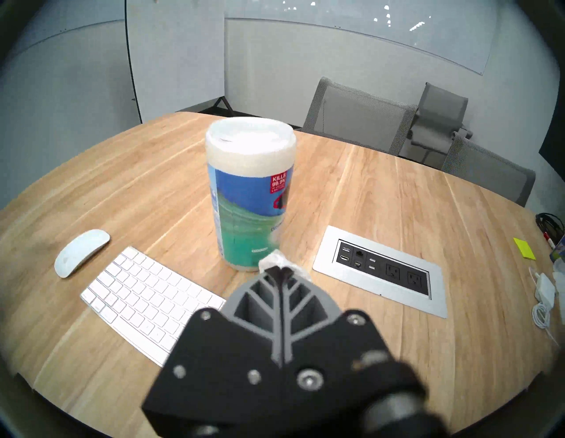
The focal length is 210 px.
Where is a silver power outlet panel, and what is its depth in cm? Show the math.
Location: (381, 270)
Edges: (319, 247), (445, 293)
Apparent size = √((445 - 319)² + (293 - 247)²) = 134 px
Physical size ≈ 24.9 cm
Distance = focal length · physical size / apparent size = 210 · 24.9 / 134 = 39.0 cm
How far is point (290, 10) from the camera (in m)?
1.821
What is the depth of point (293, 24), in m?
1.904
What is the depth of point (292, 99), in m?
2.376
